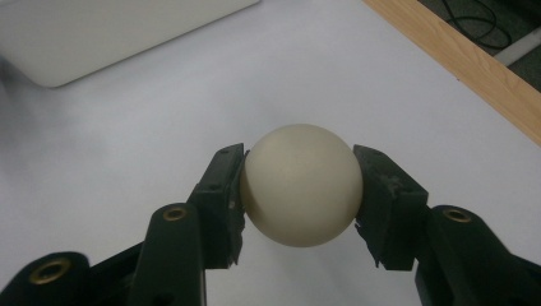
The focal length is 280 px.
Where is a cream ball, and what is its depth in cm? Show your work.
Position in the image: (300, 185)
Edges: (241, 185), (363, 185)
Size in the image = 363 - 241 = 122 px
Physical size ~ 3.8 cm
Distance = focal length * physical size / size in the image = 280 * 3.8 / 122 = 8.7 cm
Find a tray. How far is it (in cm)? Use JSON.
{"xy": [96, 38], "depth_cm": 24.8}
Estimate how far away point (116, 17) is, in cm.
24.4
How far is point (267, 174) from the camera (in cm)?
8.4
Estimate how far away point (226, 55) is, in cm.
30.6
